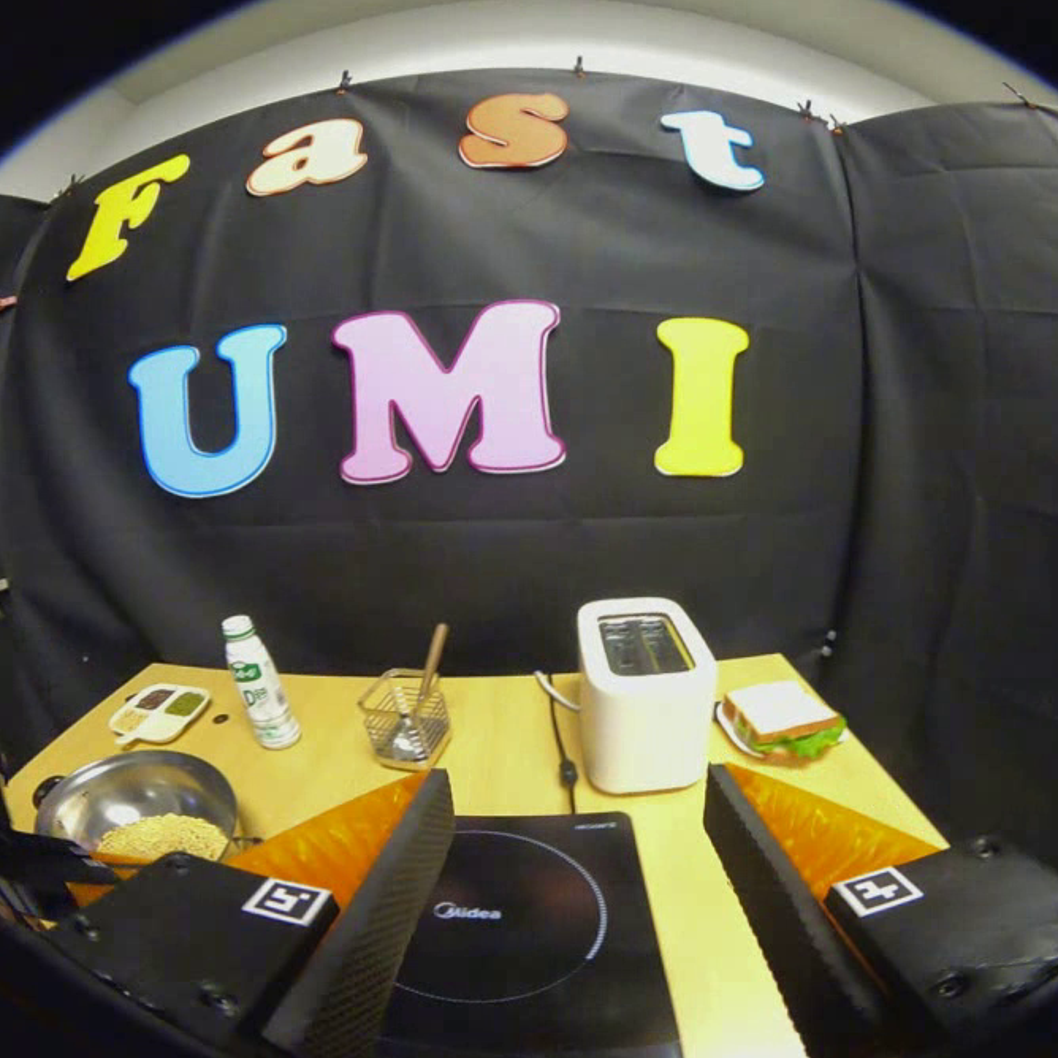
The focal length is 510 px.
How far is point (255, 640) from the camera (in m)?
0.53
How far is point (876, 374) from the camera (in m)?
0.82
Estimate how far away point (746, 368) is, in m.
0.82
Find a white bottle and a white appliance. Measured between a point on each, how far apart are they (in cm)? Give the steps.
White bottle: pixel (257, 678), depth ~ 52.1 cm
White appliance: pixel (643, 654), depth ~ 49.9 cm
Offset in the image plane ~ 46.3 cm
Depth offset = 52.1 - 49.9 = 2.2 cm
Total distance = sqrt(offset in the image plane**2 + depth offset**2) = sqrt(46.3**2 + 2.2**2) = 46.4 cm
